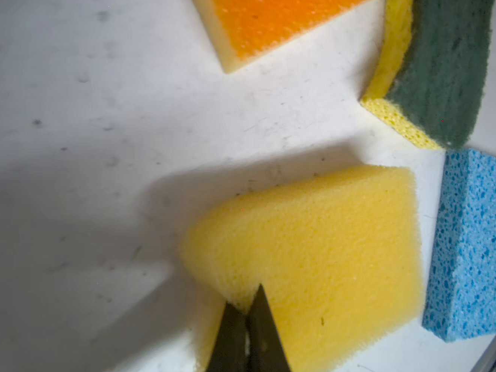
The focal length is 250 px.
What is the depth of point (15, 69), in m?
0.080
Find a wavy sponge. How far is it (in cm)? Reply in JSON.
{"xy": [424, 93], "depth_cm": 13.2}
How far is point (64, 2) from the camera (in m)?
0.084
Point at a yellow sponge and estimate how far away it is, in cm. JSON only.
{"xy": [322, 239], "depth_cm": 10.1}
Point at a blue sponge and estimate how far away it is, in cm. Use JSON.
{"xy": [481, 181], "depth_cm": 17.3}
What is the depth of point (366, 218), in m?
0.111
